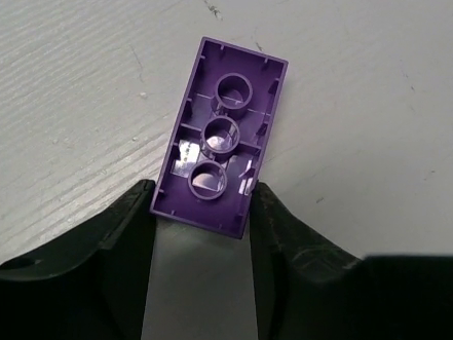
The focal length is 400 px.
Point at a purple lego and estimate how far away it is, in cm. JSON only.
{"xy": [221, 131], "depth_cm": 14.3}
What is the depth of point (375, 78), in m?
0.165
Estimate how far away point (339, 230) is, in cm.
15.2
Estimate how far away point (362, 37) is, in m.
0.169
